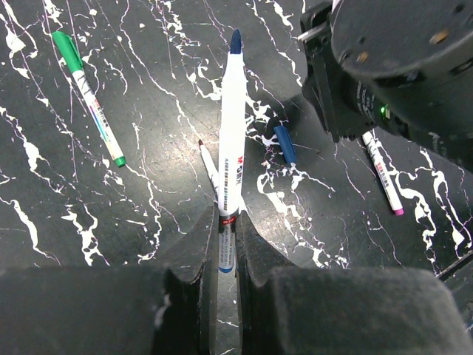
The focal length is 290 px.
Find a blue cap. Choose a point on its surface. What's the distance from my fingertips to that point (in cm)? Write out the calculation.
Where the fingertips would meet: at (227, 216), depth ≈ 14.9 cm
Blue cap: at (281, 132), depth ≈ 31.2 cm
Forward = object depth - fingertip depth = 31.2 - 14.9 = 16.3 cm
Right of the fingertips ≈ 5.6 cm
Down from the fingertips ≈ -6.9 cm
Straight-line distance = √(forward² + right² + down²) = √(16.3² + 5.6² + (-6.9)²) = 18.6 cm
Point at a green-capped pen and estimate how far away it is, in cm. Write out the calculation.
Pixel: (63, 41)
Edge pixels: (58, 31), (124, 164)
Apparent size = √((124 - 58)² + (164 - 31)²) = 148 px
Real size ≈ 14.1 cm
Depth = focal length · real size / apparent size = 290 · 14.1 / 148 = 27.6 cm
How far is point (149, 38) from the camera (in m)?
0.298
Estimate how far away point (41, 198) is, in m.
0.275
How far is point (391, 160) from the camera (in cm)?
34.0
